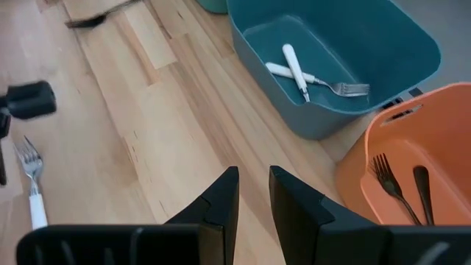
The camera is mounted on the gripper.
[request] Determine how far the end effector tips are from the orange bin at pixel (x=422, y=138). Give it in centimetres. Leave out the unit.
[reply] 35
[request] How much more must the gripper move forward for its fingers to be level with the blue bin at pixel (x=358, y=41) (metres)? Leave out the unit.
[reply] 0.31
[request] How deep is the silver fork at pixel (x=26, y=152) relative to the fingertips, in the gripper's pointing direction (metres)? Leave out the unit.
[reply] 0.21
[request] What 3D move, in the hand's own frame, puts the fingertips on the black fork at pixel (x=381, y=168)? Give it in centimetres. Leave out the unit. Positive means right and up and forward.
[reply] 20, -11, 21
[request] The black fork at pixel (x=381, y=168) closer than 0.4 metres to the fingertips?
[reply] yes
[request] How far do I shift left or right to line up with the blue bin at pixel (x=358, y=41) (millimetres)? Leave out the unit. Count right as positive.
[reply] 186
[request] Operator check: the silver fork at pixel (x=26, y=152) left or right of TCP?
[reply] left
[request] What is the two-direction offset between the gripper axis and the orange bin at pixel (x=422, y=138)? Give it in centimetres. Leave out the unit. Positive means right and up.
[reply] 26, -7
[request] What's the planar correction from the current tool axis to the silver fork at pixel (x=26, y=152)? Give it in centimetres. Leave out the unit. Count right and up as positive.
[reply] -31, -9
